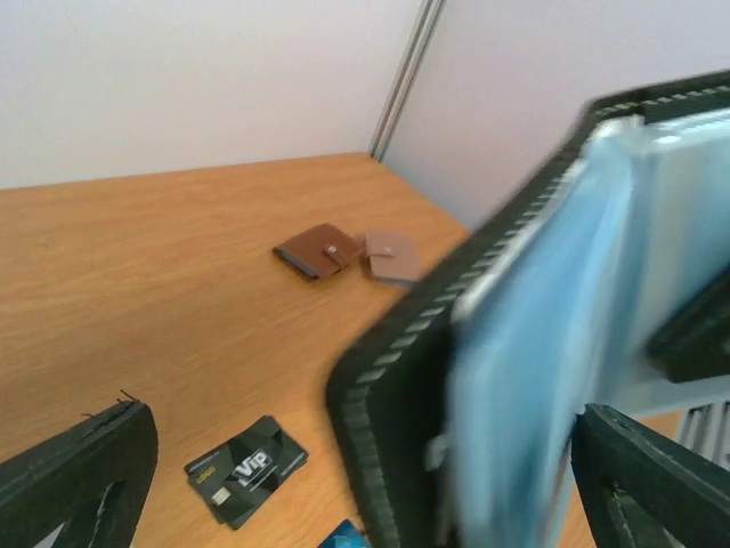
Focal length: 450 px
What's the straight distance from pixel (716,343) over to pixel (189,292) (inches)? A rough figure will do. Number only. 18
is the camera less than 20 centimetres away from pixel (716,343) yes
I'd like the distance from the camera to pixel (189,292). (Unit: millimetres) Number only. 479
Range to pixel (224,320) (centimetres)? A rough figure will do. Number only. 47
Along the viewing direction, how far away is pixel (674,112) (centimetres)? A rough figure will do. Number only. 9
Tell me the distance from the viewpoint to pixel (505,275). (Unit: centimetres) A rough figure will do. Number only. 7
